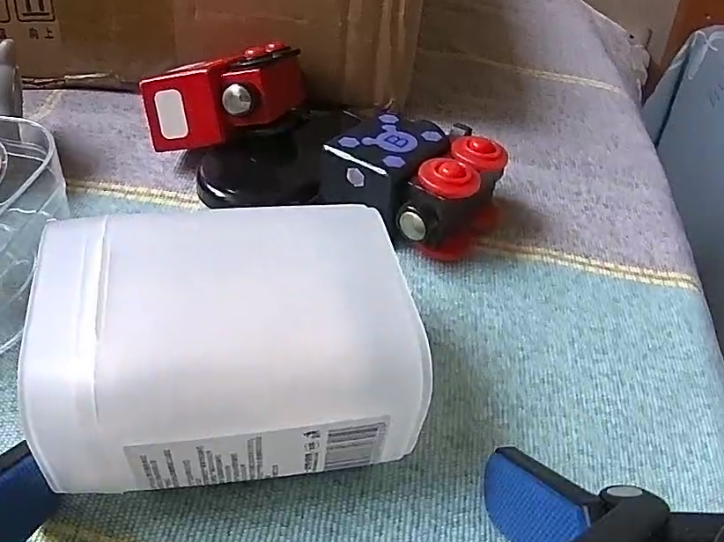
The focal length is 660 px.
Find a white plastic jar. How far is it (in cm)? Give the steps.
Position in the image: (217, 346)
Opposite edges: (18, 363), (423, 326)
Apparent span = sqrt((423 - 18)^2 + (363 - 326)^2) = 407 px
True span ≈ 8.0 cm
Depth = focal length * true span / apparent span = 660 * 8.0 / 407 = 13.0 cm
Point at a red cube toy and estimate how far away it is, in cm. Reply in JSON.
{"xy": [224, 108], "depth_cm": 22.1}
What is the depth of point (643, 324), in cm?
18.9
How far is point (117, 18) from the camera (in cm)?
25.5
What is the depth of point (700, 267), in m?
0.664
